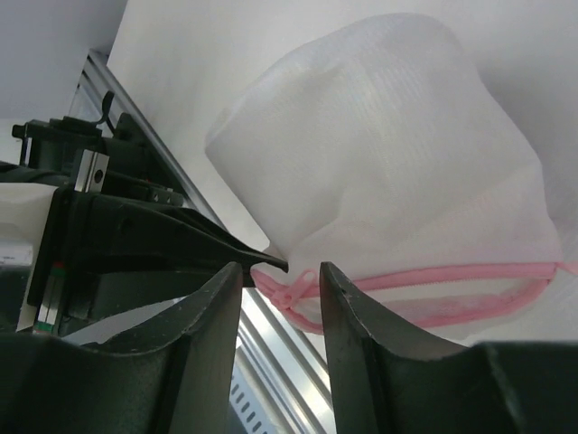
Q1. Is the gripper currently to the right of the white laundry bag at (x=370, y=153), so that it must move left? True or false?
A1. False.

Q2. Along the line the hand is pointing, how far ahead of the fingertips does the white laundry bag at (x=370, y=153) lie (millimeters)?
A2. Something like 47 millimeters.

